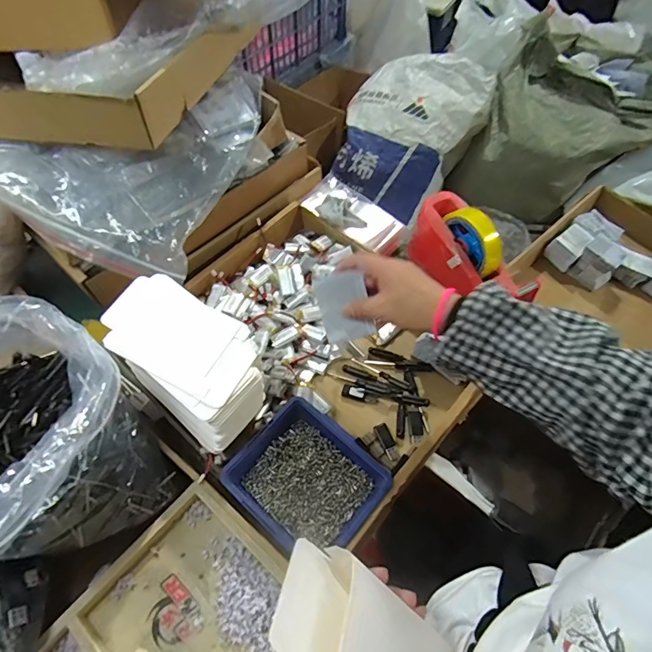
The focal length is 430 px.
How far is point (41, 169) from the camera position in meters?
0.496

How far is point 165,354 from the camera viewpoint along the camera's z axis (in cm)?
44.0

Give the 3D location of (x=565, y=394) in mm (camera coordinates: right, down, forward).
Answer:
(182, 52, 331)

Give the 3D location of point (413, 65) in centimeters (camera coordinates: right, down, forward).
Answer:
(24.9, -74.0, 123.3)

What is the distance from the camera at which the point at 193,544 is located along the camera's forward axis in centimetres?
46.5

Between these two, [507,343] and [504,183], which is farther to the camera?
[504,183]

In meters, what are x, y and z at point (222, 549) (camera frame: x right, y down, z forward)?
(-0.110, 0.236, 0.459)

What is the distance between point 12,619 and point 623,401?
0.533m

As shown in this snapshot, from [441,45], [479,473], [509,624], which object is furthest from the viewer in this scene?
[441,45]

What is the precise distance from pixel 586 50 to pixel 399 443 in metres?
1.430

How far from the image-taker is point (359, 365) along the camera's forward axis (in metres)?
0.573

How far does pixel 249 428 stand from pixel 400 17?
1529mm

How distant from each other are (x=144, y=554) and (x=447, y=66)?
51.35 inches

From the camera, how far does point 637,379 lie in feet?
1.054

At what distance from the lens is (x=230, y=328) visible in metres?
0.453

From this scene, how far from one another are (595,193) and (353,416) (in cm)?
72.6

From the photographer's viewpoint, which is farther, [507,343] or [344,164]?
[344,164]

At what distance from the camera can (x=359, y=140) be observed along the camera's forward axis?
4.063 feet

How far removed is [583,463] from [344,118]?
3.941ft

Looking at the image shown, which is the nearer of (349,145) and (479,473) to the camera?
(479,473)

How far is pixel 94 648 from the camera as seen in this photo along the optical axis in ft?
1.322

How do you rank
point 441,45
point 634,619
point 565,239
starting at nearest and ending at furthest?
point 634,619
point 565,239
point 441,45

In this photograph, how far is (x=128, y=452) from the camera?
16.87 inches
